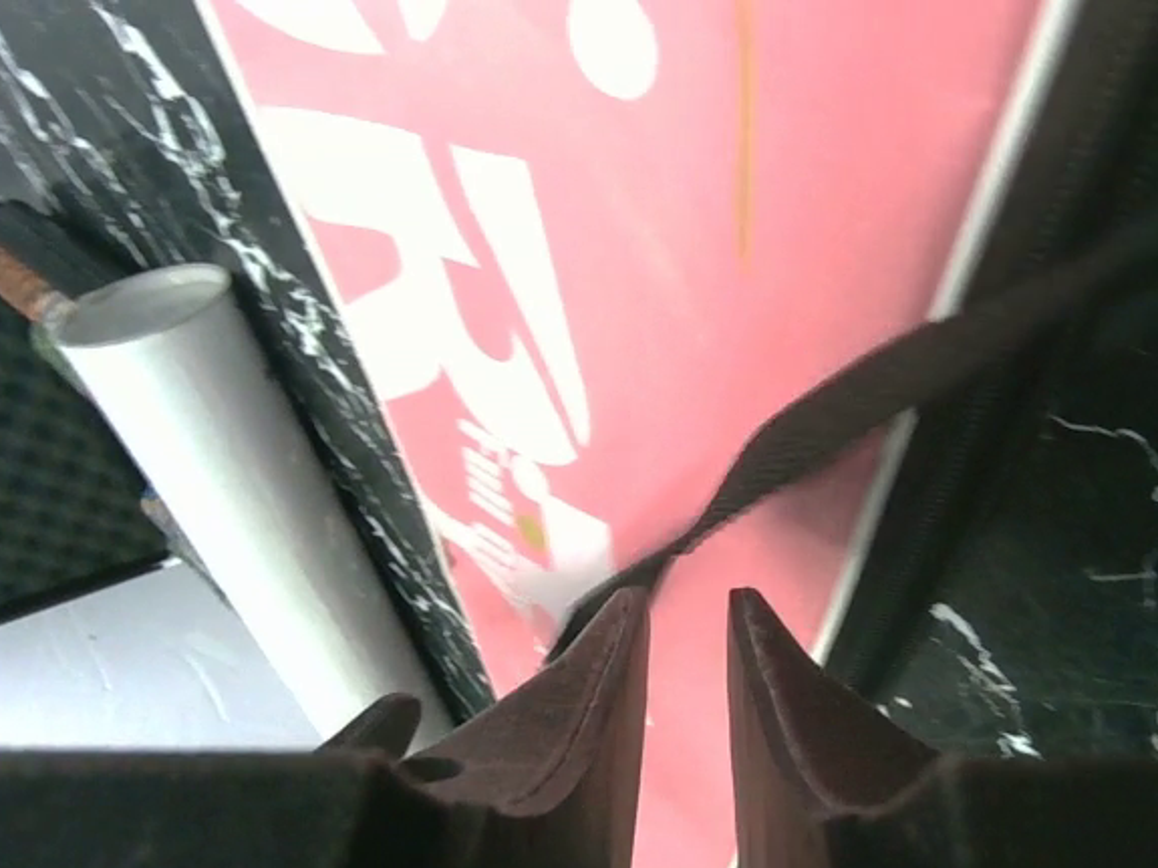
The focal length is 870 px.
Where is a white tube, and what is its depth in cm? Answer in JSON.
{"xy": [158, 343], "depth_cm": 31.8}
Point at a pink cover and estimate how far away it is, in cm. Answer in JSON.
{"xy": [627, 196], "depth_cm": 14.7}
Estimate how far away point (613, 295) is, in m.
0.164
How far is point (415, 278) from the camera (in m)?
0.210
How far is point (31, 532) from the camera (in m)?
0.643
